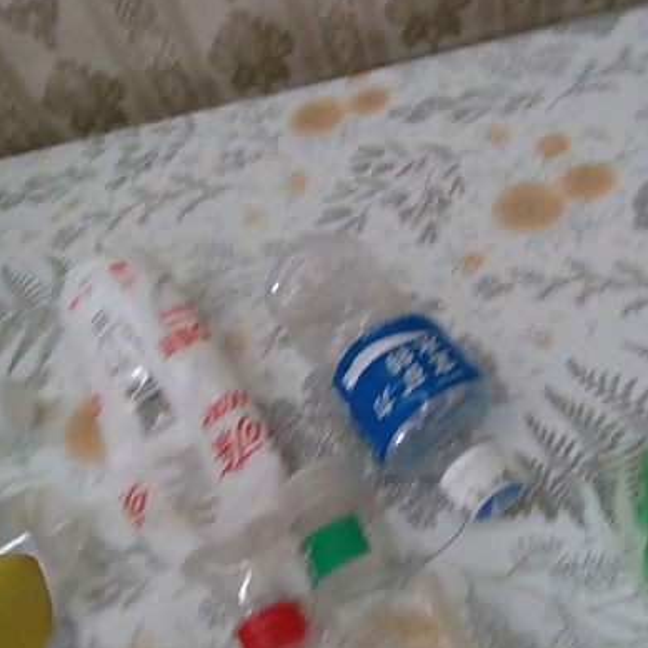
Suppose the red cap at (270,635) leans over sideways onto the blue-labelled bottle at (415,395). Which side of the red cap at (270,635) should be propped, right or left, camera's view?
(1) right
(2) left
=> 1
Does a band rising from the image's bottom edge touch the red cap at (270,635) before it touches the blue-labelled bottle at (415,395)?
(1) no
(2) yes
=> 2
A person faces the camera. To push the blue-labelled bottle at (415,395) toward the red cap at (270,635), which way should they slide it, their left or right?
(1) left
(2) right
=> 2
